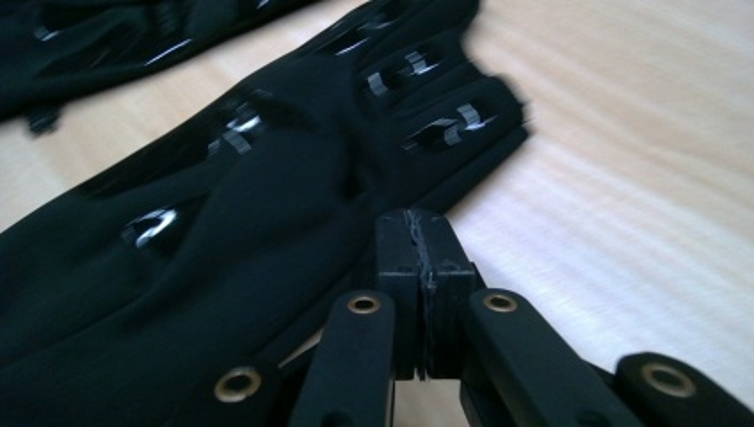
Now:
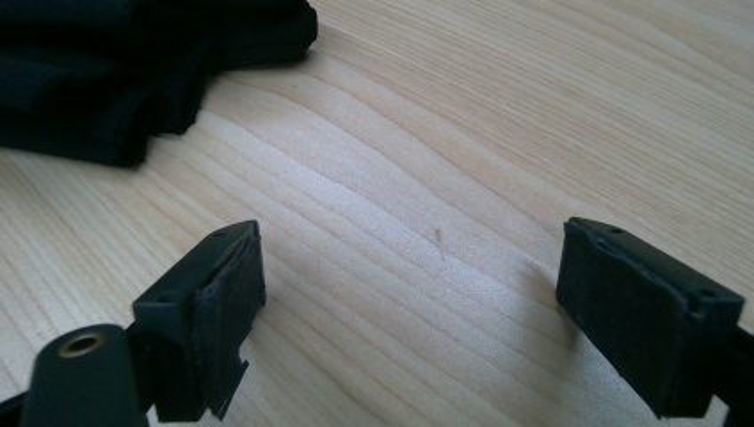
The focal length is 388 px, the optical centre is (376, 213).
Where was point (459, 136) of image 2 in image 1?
[551, 53]
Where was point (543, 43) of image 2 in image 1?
out of view
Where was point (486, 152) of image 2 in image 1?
[573, 65]
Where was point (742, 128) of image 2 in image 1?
out of view
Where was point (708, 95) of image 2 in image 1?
out of view
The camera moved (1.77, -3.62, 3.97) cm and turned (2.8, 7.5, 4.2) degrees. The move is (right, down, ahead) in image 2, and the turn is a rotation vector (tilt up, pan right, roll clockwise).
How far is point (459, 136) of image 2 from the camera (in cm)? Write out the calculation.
Match in image 1: (551, 53)
Lens distortion: small
Without the rotation = (551, 53) rotated by (-2.8, -7.5, -4.2) degrees = (480, 72)
Parallax in y = 72 - 136 = -64 px
Pixels from centre = 72 - 213 = -141 px
Depth = (focal length * move down - pixels from centre * move ahead) / parallax = (388 * (-3.62) - (-141) * 3.97) / (-64) = (-1404.56 - (-559.77)) / (-64) = -844.79 / (-64) = 13.2 cm
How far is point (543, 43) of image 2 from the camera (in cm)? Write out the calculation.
Match in image 1: out of view, so can't triangulate
Estimated depth ~ 15.3 cm
